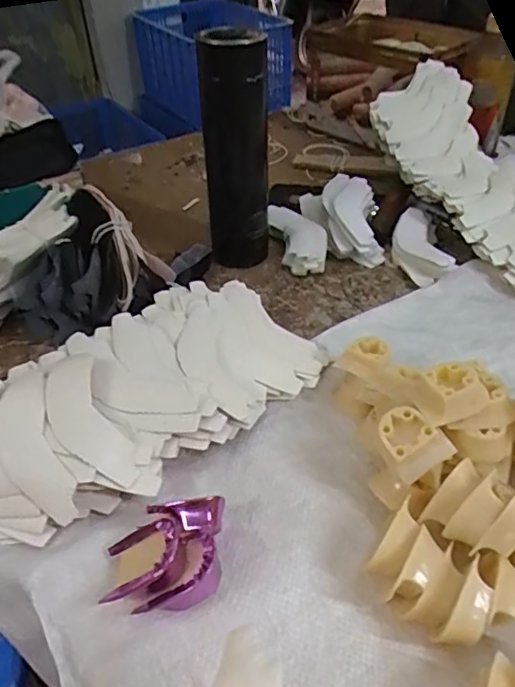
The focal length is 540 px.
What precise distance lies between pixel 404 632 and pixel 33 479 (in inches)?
9.58

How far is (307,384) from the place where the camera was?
44.2 centimetres

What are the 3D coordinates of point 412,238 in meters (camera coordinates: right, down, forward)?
(0.171, -0.116, 0.600)

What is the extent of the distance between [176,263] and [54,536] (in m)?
0.31

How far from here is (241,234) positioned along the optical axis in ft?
1.94

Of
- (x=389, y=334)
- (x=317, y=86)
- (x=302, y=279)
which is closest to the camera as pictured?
(x=389, y=334)

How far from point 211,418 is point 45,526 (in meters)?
0.13

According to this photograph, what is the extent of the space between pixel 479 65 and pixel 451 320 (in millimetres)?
403

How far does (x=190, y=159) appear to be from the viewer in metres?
0.86

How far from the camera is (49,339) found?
50.5cm

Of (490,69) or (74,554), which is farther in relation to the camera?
(490,69)

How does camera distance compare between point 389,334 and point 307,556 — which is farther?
point 389,334

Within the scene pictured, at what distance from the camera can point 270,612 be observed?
0.31m

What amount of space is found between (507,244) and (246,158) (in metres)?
0.28

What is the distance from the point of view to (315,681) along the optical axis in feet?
0.96

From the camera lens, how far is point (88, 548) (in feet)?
1.12

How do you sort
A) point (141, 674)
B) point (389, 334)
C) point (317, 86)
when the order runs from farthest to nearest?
point (317, 86), point (389, 334), point (141, 674)

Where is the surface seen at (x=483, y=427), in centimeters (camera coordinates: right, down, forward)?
(14.2, 5.3, 34.3)

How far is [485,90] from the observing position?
71.2 centimetres

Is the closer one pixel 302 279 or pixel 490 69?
pixel 302 279

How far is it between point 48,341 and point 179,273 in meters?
0.15

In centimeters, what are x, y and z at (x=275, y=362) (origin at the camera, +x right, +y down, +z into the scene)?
(1.5, 1.6, 44.4)

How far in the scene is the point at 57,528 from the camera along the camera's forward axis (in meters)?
0.35
